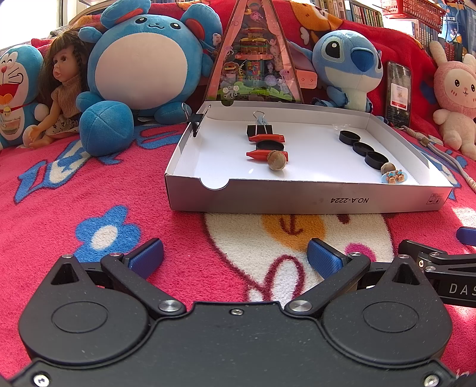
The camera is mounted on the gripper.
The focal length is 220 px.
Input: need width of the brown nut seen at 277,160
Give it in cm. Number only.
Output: 1.9
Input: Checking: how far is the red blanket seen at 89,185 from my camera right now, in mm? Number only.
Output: 202
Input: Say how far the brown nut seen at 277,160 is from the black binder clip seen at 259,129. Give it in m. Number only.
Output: 0.084
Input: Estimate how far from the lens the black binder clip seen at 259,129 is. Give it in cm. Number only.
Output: 28.5
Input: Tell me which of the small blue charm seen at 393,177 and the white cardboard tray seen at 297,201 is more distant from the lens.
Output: small blue charm
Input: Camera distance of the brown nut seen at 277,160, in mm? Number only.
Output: 218
